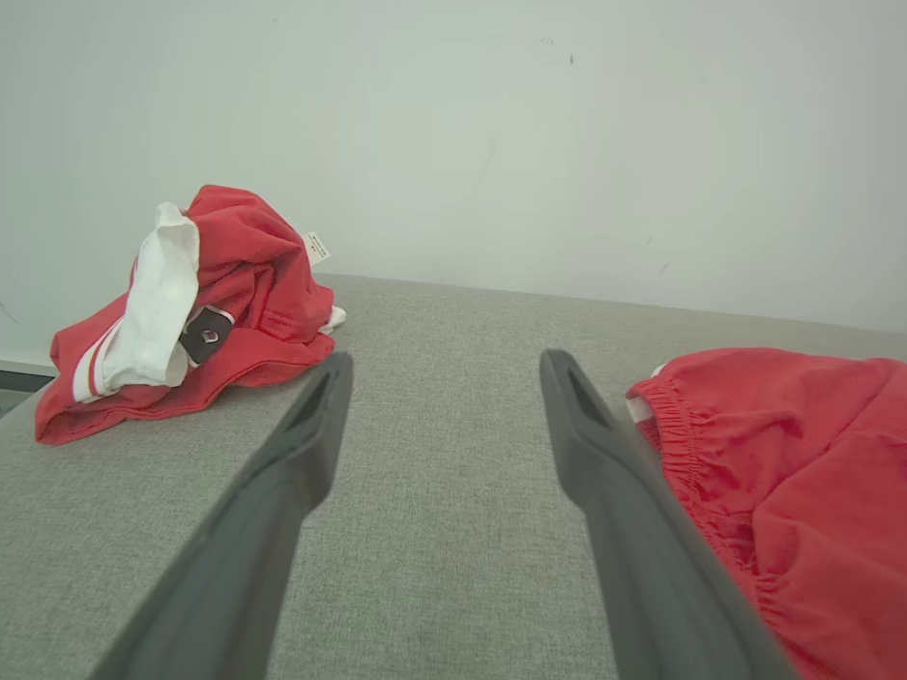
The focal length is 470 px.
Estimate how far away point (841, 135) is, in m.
0.571
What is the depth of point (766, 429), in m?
0.270
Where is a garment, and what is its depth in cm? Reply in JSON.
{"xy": [222, 313], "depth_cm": 29.5}
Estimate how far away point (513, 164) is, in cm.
61.2
